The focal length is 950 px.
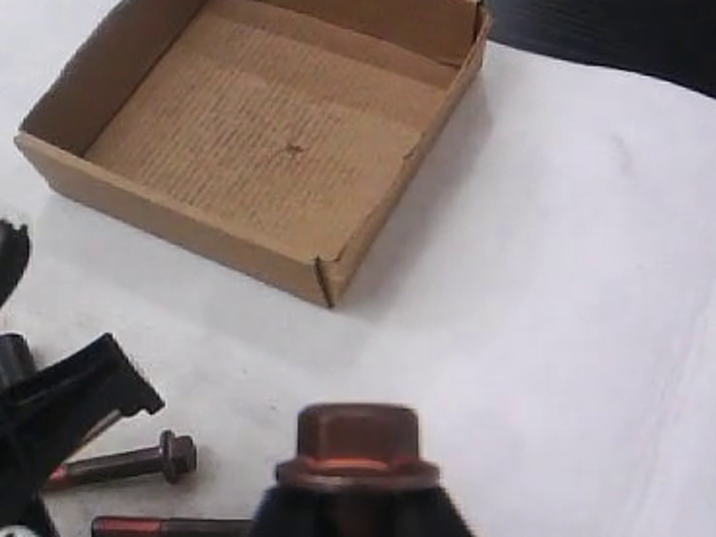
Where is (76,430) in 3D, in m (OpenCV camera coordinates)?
(-0.076, 0.044, 0.256)

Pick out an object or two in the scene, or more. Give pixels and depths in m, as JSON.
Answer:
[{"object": "bolt", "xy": [358, 444], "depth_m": 0.112}, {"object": "cardboard box", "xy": [250, 253], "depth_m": 0.389}]

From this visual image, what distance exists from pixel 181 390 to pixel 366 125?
152mm

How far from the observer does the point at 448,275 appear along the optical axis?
40.5 cm

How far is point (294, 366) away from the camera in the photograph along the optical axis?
38.9 centimetres

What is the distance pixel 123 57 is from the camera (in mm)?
457

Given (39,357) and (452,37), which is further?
(452,37)

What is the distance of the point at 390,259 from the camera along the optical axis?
411 millimetres

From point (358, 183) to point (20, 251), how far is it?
23.9 cm

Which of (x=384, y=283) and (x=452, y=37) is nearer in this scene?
(x=384, y=283)

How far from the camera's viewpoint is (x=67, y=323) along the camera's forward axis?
0.41 metres

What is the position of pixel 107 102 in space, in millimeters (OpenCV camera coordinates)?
(-118, -79, 455)

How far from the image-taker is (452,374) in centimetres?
38.2

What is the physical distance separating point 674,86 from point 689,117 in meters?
0.02

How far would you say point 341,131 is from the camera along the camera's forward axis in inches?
17.63

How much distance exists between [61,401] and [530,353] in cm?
19.3

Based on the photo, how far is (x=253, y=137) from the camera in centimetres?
45.1

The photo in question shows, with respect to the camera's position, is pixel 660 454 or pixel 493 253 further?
pixel 493 253
